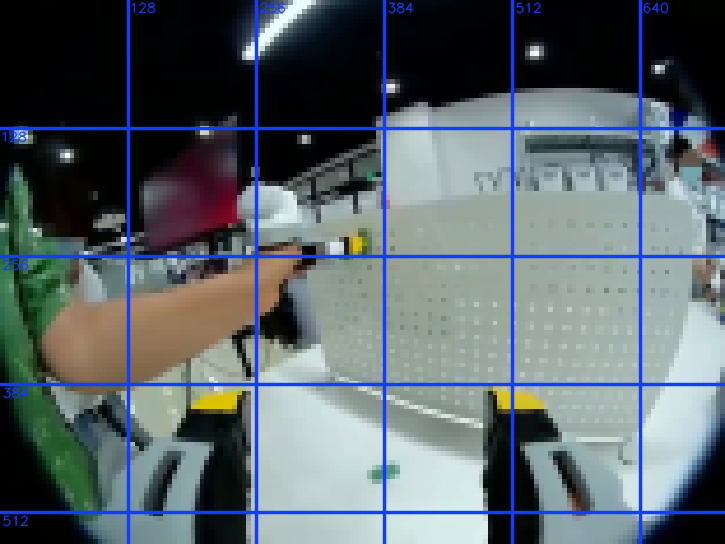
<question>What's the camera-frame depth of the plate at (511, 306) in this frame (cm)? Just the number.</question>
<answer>26.6</answer>
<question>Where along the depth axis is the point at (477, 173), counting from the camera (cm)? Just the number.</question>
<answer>228.5</answer>
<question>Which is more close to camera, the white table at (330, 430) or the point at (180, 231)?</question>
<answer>white table at (330, 430)</answer>
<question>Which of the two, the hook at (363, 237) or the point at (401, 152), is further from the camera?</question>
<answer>point at (401, 152)</answer>
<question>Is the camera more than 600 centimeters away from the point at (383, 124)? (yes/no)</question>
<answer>no</answer>
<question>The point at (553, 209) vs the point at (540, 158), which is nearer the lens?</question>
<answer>point at (553, 209)</answer>
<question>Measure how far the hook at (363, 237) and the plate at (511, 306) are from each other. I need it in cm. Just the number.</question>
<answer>25.2</answer>
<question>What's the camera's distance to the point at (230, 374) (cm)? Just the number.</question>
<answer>200.6</answer>
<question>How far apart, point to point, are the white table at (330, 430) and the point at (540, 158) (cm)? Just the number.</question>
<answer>281.7</answer>
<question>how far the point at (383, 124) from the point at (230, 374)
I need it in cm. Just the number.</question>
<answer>336.7</answer>
